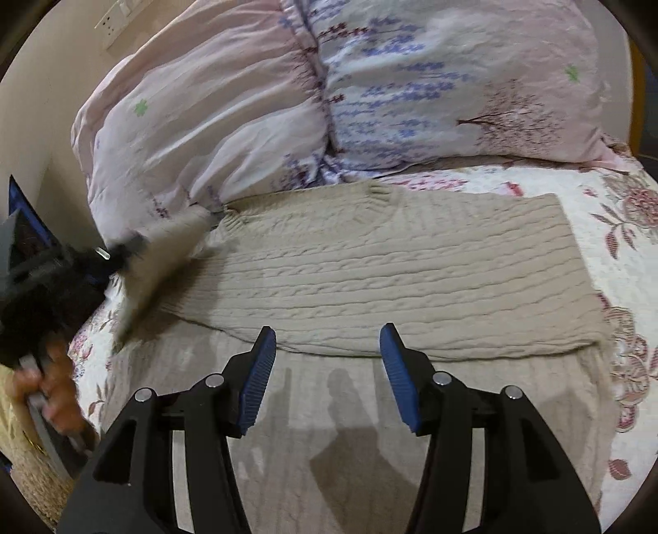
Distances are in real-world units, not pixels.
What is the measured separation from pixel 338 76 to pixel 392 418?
30.6 cm

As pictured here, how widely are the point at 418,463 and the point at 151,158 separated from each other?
1.284 ft

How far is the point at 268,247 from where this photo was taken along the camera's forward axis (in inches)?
9.95

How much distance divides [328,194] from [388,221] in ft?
0.270

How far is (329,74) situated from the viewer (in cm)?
22.1

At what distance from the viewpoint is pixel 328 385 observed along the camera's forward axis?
14.8 centimetres

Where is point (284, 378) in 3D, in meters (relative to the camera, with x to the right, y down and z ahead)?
(-0.030, 0.076, 0.160)

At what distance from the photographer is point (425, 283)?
0.164 metres

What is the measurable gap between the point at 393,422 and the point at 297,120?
0.962 feet

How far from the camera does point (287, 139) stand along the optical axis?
253 millimetres

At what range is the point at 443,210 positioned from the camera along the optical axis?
0.208m

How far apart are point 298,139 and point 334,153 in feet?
0.185

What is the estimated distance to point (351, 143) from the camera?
26.4cm

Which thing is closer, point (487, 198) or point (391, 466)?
point (391, 466)

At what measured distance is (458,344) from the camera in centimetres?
13.0

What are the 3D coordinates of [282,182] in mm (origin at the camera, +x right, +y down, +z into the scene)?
(-53, -99, 279)

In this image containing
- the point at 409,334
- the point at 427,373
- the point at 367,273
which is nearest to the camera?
the point at 427,373

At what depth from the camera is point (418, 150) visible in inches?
9.69

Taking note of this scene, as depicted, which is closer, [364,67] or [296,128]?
[364,67]

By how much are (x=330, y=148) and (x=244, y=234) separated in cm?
15.1

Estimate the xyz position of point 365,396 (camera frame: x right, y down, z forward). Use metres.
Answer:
(0.023, 0.077, 0.137)

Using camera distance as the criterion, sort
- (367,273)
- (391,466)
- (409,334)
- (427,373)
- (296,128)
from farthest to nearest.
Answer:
(296,128) > (367,273) > (409,334) > (391,466) > (427,373)

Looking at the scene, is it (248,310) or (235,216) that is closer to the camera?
(248,310)
